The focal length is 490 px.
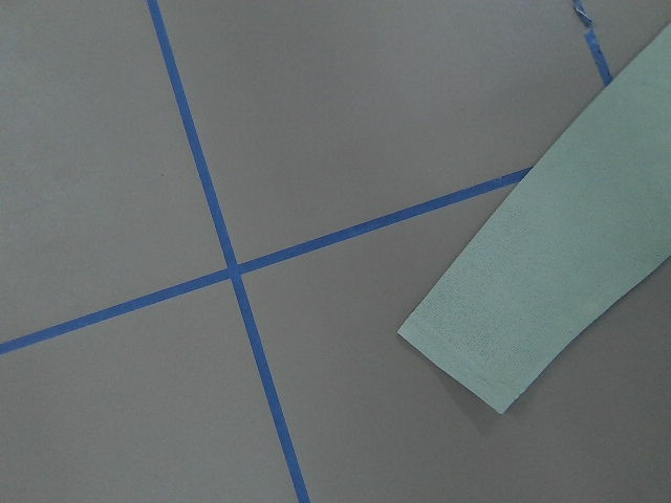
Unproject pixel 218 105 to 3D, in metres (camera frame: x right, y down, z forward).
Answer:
(-0.117, -0.148, 0.485)

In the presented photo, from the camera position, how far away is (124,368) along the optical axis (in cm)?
46.1

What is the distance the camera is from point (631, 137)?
0.463m

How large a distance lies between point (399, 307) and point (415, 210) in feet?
0.308

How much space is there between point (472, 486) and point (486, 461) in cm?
2.6

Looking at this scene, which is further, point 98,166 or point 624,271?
point 98,166

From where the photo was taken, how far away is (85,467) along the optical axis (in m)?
0.453

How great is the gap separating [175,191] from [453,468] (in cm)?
36.8

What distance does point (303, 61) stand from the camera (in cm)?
48.6

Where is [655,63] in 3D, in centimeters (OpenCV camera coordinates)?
(31.0, -18.5, 46.9)

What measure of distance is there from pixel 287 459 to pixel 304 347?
0.102 metres

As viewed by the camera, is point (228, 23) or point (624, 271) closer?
point (624, 271)

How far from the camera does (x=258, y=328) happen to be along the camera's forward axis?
46.0 centimetres

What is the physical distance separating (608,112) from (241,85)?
1.171ft

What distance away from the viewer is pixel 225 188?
476mm

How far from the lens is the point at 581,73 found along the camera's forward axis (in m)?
0.473

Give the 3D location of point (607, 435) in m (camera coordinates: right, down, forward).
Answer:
(0.244, 0.163, 0.436)

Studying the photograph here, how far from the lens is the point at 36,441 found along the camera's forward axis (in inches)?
18.00

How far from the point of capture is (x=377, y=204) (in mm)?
468

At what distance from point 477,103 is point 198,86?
0.276 meters

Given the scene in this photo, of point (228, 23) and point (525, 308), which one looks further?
point (228, 23)
